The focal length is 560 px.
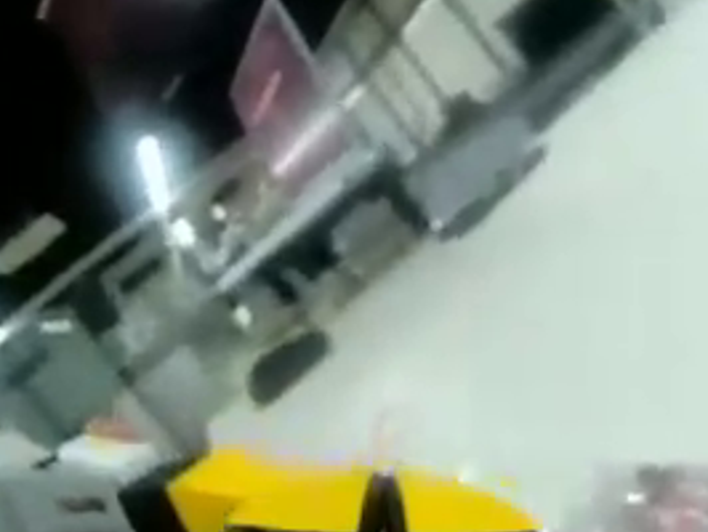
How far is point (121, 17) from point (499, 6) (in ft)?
12.191

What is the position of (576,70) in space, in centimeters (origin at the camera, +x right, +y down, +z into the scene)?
(99.1, -85.7, 226.9)

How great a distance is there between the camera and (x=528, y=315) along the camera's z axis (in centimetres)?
31.5

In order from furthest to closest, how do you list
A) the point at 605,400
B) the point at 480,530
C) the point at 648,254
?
the point at 648,254, the point at 605,400, the point at 480,530

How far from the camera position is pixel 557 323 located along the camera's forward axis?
28.1 cm

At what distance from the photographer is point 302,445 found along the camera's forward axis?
15.05 inches

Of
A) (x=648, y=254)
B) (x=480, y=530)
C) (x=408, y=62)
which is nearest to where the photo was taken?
(x=480, y=530)

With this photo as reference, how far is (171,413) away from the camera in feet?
11.981

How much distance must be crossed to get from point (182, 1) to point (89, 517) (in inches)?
29.83

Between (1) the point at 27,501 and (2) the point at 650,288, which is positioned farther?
(2) the point at 650,288

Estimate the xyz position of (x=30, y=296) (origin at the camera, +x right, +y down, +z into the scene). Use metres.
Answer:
(-3.480, 0.398, 5.388)

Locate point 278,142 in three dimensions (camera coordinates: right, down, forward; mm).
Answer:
(-122, -197, 885)

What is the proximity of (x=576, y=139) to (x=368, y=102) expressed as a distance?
16.661 feet

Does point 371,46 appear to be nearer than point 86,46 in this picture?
No

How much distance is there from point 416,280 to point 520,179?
0.189 metres

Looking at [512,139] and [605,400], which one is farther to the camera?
[512,139]

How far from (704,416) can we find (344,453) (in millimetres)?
219

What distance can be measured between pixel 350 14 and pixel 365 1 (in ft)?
0.893

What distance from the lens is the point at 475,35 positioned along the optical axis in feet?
13.709

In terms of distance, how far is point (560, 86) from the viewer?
7.361 feet

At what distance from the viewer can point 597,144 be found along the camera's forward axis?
0.537 m

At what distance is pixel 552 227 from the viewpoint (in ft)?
1.375

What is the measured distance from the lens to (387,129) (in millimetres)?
5519
